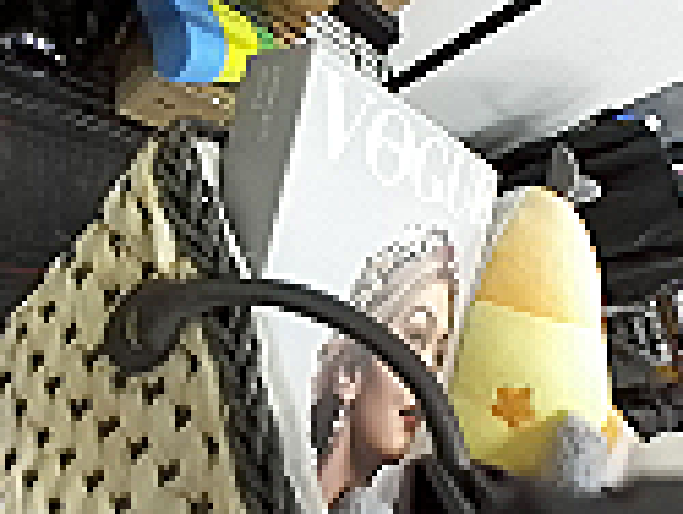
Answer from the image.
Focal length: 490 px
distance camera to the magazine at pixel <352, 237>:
21.5 cm.
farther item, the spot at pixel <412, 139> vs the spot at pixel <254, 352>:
The spot at pixel <412, 139>.
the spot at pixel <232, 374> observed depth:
15.9 cm.
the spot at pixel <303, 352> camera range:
18.9 cm.
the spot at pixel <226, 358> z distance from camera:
16.0 cm.
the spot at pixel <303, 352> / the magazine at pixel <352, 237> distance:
5.6 cm.
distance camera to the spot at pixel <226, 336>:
16.2 cm.
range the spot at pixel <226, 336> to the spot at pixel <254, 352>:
1.1 cm.
